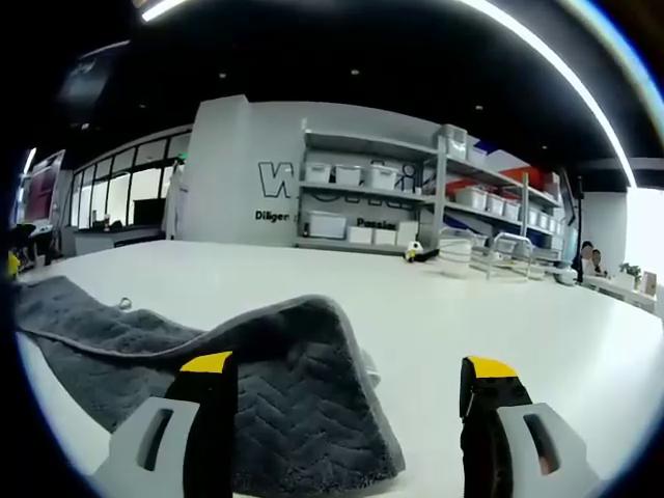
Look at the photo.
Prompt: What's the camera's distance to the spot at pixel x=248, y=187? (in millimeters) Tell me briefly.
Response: 2492 millimetres, roughly.

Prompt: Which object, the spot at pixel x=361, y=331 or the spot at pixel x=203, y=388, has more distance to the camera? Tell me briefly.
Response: Farther: the spot at pixel x=361, y=331

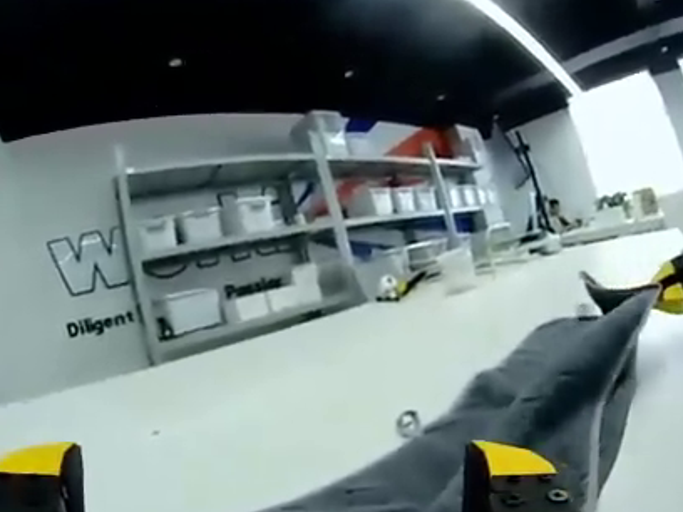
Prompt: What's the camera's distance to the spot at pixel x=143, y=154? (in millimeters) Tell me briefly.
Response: 2496 millimetres, roughly.

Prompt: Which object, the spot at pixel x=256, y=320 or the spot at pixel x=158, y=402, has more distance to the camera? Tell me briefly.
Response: Farther: the spot at pixel x=256, y=320

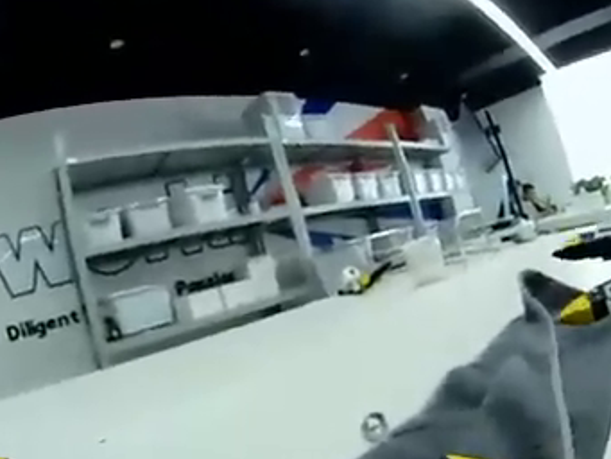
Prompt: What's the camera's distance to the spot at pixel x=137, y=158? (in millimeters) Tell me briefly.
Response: 2254 millimetres, roughly.

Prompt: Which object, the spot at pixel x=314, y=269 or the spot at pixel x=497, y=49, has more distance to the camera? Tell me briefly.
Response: Farther: the spot at pixel x=497, y=49

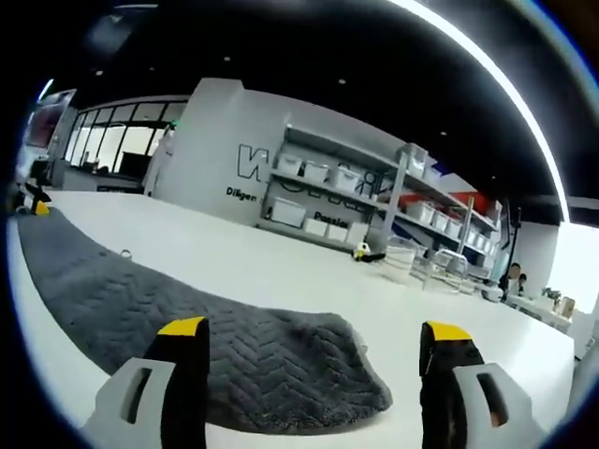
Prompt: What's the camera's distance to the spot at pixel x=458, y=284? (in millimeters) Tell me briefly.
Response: 767 millimetres, roughly.

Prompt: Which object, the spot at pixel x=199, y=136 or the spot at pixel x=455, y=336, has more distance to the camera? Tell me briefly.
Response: Farther: the spot at pixel x=199, y=136

